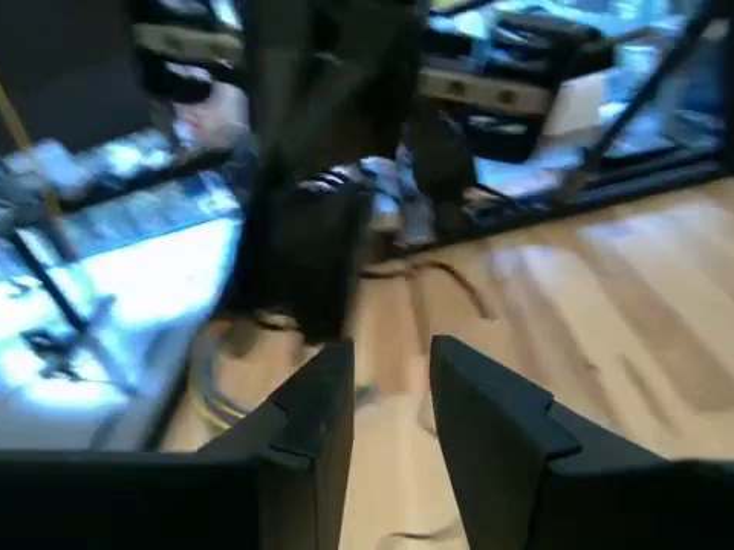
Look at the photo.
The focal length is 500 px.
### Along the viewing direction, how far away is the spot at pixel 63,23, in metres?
2.80 m

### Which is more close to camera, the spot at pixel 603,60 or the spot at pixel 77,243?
the spot at pixel 603,60

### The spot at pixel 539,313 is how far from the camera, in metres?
0.54 m

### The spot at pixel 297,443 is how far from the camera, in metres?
0.06 m

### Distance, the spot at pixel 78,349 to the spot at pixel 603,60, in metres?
2.77 m

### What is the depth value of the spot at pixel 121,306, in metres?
2.99 m

